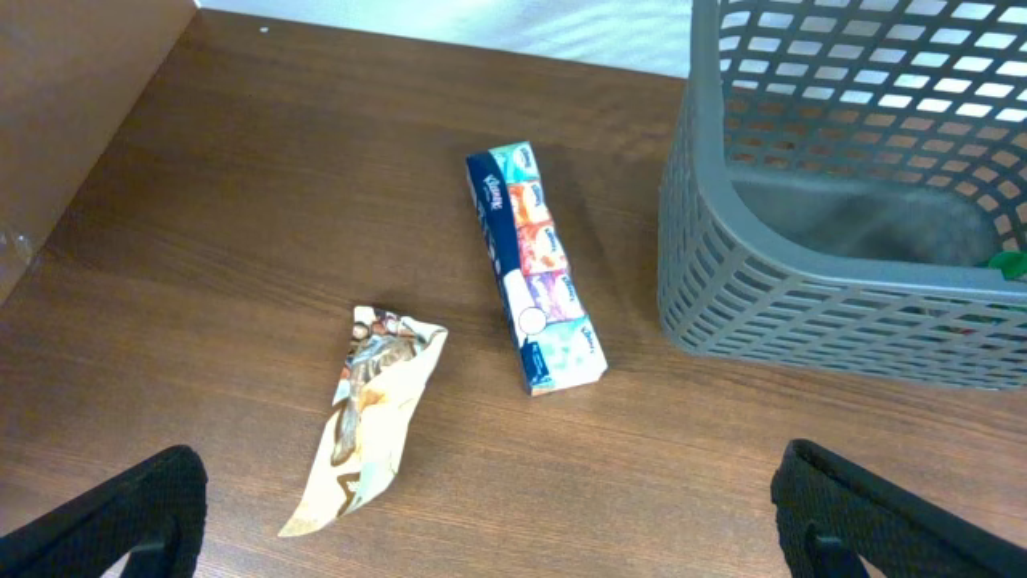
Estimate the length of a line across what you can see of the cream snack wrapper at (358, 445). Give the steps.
True size ≈ 18.2 cm
Opposite edges: (334, 519), (402, 317)
Apparent size = sqrt((402 - 334)^2 + (519 - 317)^2) = 213 px
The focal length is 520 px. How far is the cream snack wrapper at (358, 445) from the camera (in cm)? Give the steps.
Distance = focal length * true size / apparent size = 520 * 18.2 / 213 = 44.4 cm
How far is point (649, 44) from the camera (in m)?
0.662
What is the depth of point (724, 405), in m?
0.515
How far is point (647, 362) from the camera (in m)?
0.532
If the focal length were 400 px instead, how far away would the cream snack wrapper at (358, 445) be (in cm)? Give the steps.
Distance = focal length * true size / apparent size = 400 * 18.2 / 213 = 34.2 cm
